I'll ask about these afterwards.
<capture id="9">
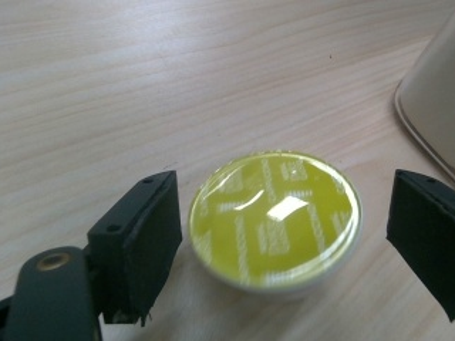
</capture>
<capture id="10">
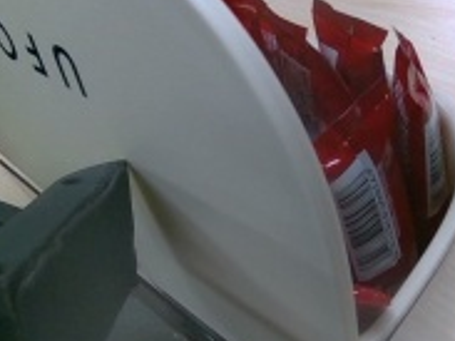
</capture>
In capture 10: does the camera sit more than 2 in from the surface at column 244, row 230 Yes.
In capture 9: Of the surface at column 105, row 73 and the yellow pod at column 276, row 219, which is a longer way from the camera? The surface at column 105, row 73.
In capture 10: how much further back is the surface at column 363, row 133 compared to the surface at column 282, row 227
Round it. Approx. 1 in.
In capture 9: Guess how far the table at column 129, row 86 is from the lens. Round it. Approx. 6 in.
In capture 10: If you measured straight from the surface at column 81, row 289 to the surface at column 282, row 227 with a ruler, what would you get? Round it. Approx. 1 in.
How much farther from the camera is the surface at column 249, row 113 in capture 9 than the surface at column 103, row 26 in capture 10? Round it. 3 in.
